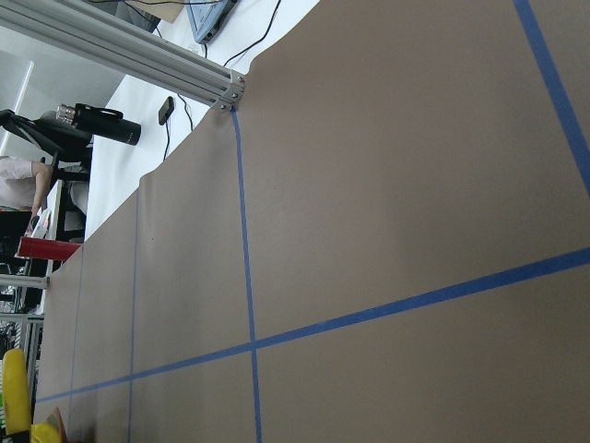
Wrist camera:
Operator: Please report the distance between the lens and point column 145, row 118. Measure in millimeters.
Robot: about 1314 millimeters
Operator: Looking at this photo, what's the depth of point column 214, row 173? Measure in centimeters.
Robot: about 68.7 centimeters
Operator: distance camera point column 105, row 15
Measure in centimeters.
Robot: about 52.9 centimeters
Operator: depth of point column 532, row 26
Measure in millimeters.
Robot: about 330 millimeters
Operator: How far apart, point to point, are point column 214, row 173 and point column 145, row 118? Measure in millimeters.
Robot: about 749 millimeters
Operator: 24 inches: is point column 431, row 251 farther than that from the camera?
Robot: no
